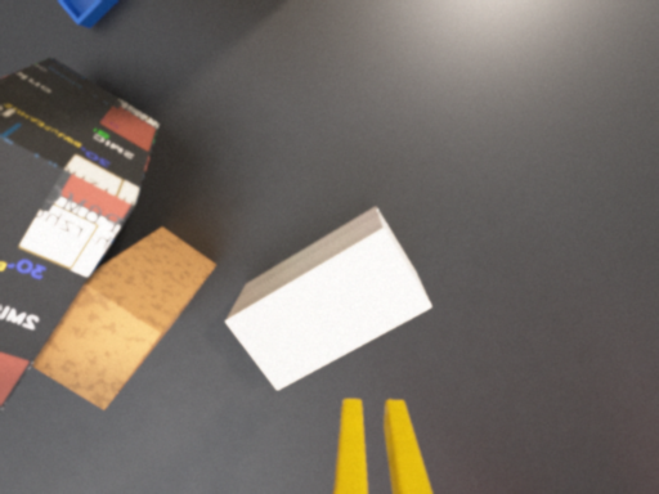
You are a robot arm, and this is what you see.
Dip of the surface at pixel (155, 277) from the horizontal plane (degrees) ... 90°
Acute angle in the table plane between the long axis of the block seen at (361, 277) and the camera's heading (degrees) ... 53°
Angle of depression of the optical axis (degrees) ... 73°
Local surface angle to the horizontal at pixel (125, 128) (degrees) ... 90°
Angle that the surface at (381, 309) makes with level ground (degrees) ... 0°
